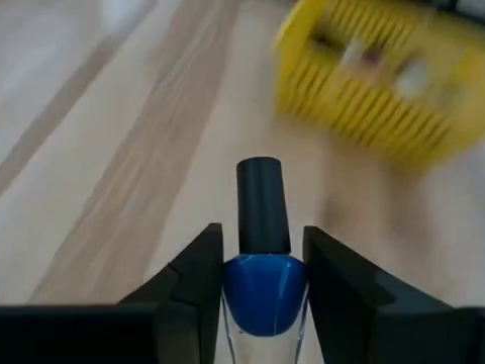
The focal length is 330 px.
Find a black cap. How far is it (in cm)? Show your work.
Pixel: (265, 239)
Endpoints: (238, 206), (285, 204)
Size in pixels = sqrt((285 - 238)^2 + (206 - 204)^2) = 47 px
True size ≈ 1.4 cm
Depth = focal length * true size / size in pixels = 330 * 1.4 / 47 = 9.8 cm
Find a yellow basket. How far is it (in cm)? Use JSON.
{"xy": [417, 126], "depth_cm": 22.8}
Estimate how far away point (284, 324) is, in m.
0.084
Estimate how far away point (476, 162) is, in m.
0.249
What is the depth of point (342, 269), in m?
0.073
